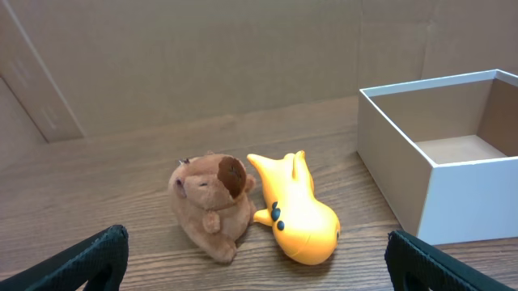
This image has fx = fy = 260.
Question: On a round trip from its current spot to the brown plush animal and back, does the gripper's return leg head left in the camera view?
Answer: No.

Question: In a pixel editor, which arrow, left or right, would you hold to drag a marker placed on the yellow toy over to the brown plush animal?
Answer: Left.

